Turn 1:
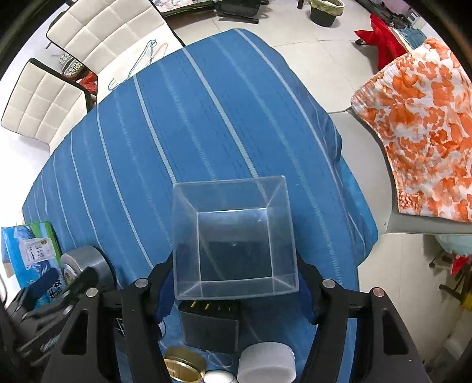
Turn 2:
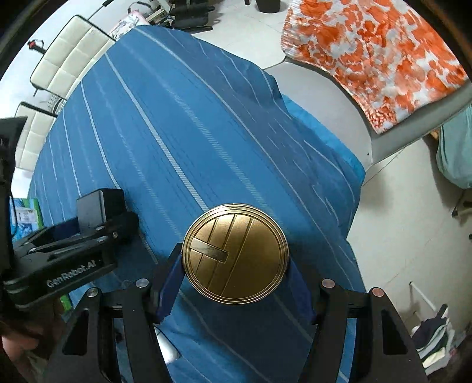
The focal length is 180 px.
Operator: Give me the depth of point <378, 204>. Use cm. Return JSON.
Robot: {"estimate_cm": 67.7}
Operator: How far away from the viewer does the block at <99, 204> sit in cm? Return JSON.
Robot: {"estimate_cm": 12.4}
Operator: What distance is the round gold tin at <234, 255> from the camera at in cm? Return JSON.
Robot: {"estimate_cm": 9.8}
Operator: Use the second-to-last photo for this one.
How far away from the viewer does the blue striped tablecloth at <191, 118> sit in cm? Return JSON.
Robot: {"estimate_cm": 15.8}
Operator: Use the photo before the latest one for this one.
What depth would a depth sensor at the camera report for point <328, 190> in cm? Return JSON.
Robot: {"estimate_cm": 14.4}
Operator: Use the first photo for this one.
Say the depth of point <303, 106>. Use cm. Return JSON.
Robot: {"estimate_cm": 14.5}
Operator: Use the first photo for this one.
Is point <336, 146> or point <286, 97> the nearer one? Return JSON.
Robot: {"estimate": "point <286, 97>"}
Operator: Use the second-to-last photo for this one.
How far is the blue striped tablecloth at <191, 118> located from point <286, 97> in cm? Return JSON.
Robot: {"estimate_cm": 9.1}
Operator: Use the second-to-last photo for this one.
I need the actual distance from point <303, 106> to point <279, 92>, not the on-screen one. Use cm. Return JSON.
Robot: {"estimate_cm": 2.6}
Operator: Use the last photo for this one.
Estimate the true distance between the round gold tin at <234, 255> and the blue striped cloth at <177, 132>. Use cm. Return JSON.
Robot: {"estimate_cm": 10.4}
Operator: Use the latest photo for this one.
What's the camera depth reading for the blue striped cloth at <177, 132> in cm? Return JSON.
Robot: {"estimate_cm": 13.6}
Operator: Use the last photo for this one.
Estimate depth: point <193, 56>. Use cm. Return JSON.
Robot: {"estimate_cm": 15.8}
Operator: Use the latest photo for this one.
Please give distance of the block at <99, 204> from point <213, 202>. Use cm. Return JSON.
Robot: {"estimate_cm": 10.2}
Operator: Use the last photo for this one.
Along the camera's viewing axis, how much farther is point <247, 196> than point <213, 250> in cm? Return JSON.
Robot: {"estimate_cm": 2.4}
